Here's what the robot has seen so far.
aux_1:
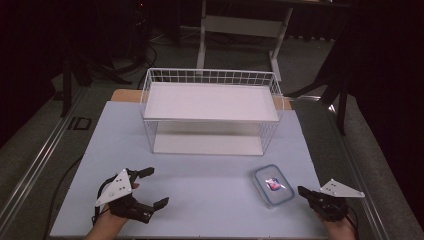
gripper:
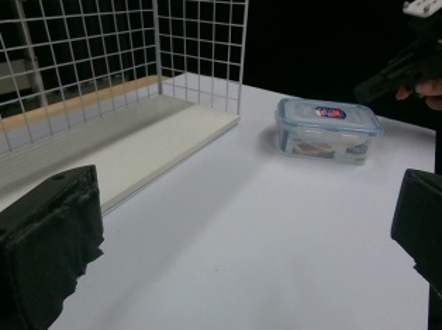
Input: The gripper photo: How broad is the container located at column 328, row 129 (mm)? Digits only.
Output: 116
